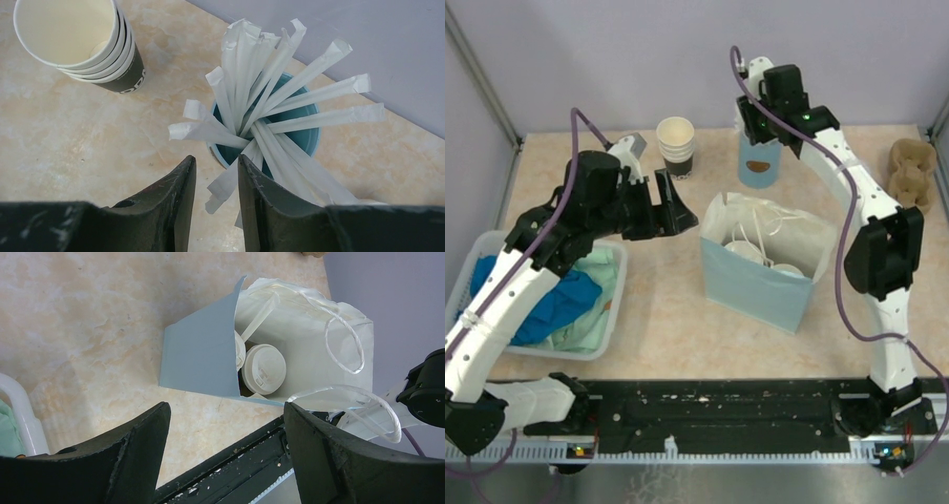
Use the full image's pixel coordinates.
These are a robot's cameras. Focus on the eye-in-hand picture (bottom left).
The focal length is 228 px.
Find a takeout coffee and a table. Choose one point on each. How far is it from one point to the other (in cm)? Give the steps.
Takeout coffee: at (265, 368), depth ≈ 39.5 cm
Table: at (78, 320), depth ≈ 35.4 cm
Offset across the image ≈ 31.1 cm
Depth offset = 39.5 - 35.4 = 4.1 cm
Distance = √(offset across the image² + depth offset²) = √(31.1² + 4.1²) = 31.4 cm
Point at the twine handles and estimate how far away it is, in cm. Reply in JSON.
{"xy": [343, 341], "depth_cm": 33.3}
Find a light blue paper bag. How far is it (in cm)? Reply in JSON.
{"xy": [199, 352], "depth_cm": 27.6}
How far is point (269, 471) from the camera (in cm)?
56.1
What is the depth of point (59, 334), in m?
0.341
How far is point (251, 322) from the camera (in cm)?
32.5
